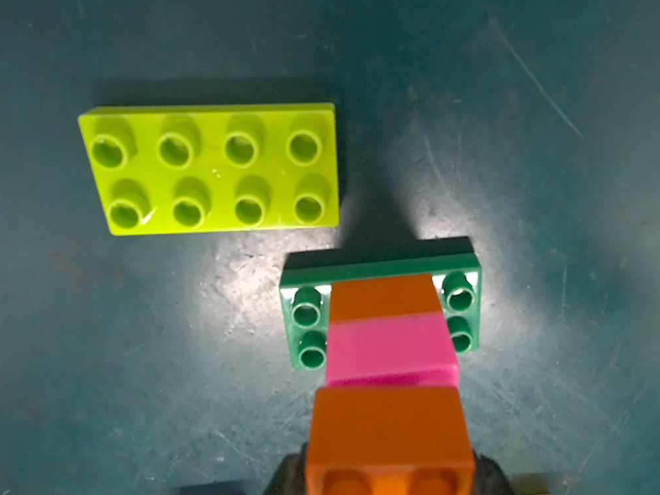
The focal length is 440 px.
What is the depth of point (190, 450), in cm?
16.5
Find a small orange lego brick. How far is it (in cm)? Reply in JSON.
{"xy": [391, 466], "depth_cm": 7.6}
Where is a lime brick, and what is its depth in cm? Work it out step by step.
Pixel: (189, 167)
Endpoints: (92, 171), (336, 164)
Size in the image = sqrt((336 - 92)**2 + (171 - 164)**2) = 244 px
Actual size ~ 6.2 cm
Depth = focal length * actual size / size in the image = 440 * 6.2 / 244 = 11.2 cm
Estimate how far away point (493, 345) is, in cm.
15.4
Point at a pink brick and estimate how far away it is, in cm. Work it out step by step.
Pixel: (382, 351)
Endpoints: (327, 349), (454, 351)
Size in the image = sqrt((454 - 327)**2 + (351 - 349)**2) = 127 px
Actual size ~ 3.0 cm
Depth = focal length * actual size / size in the image = 440 * 3.0 / 127 = 10.4 cm
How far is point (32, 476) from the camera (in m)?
0.166
